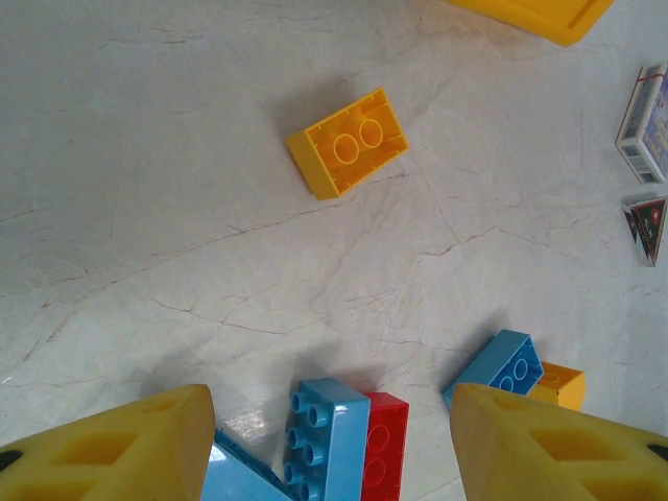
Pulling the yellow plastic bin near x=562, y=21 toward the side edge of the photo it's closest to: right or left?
Right.
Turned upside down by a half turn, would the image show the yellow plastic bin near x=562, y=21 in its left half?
Yes.
